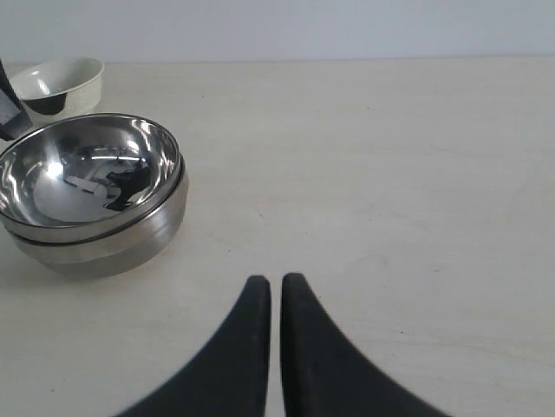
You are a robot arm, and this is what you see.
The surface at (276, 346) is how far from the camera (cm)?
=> 10.6
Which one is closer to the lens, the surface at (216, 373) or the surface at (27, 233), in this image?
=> surface at (216, 373)
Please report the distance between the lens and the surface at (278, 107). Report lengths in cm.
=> 55.1
